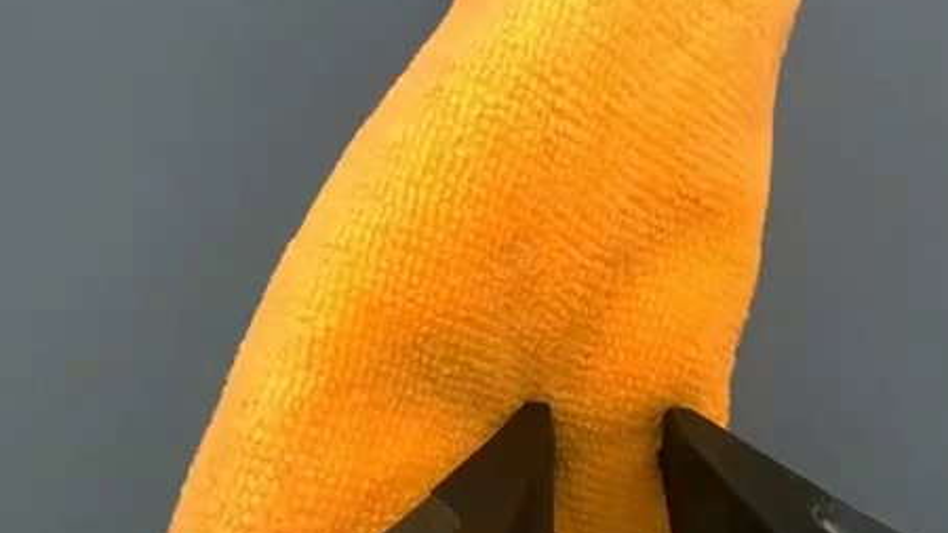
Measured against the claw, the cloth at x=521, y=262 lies left.
